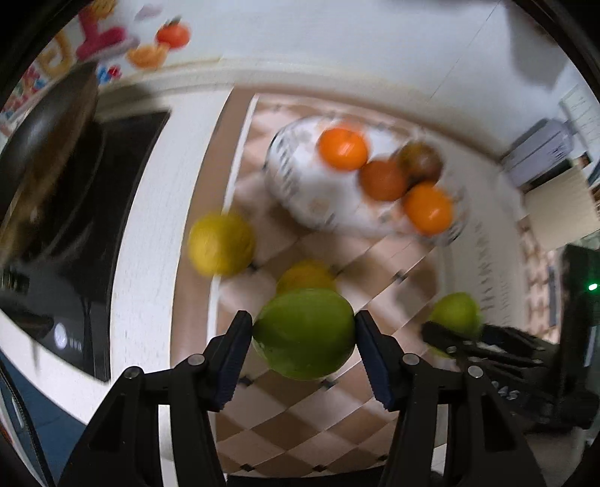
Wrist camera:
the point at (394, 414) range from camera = 211 mm
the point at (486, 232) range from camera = 302 mm
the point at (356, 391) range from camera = 215 mm
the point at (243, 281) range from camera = 230 mm
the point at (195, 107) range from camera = 280 mm
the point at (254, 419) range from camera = 193 mm
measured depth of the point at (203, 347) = 206 mm
